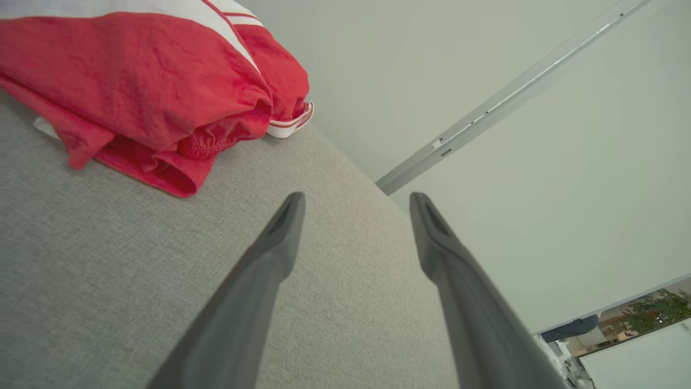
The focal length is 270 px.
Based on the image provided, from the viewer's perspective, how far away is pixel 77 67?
0.162m

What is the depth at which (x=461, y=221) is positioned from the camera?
929 millimetres

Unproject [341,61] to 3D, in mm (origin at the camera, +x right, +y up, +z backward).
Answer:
(-8, 326, -689)

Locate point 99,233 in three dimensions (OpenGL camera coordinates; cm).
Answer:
(-15.6, -3.0, -16.1)

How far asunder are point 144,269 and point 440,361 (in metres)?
0.353

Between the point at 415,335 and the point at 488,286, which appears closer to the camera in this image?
the point at 488,286

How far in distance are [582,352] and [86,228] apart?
3665mm

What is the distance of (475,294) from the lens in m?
0.065

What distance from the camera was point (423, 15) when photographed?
61.7 centimetres

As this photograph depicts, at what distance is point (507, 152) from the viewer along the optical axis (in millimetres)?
784

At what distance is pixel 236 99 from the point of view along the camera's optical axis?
21.1cm

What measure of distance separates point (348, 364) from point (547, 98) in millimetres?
810

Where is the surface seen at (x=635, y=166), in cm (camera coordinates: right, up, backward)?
(85.9, 5.9, -74.0)

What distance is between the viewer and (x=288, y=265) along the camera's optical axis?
0.084 m

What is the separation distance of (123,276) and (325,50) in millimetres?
664

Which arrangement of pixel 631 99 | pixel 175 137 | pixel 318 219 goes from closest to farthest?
1. pixel 175 137
2. pixel 318 219
3. pixel 631 99

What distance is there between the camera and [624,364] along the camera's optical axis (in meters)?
2.239

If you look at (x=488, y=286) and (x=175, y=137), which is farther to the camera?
(x=175, y=137)

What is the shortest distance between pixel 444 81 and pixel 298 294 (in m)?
0.663

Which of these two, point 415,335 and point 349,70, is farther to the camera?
point 349,70

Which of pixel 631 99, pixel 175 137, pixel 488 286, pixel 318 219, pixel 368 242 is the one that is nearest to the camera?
pixel 488 286

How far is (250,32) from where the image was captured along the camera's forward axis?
0.962 feet

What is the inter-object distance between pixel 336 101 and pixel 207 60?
0.584 metres
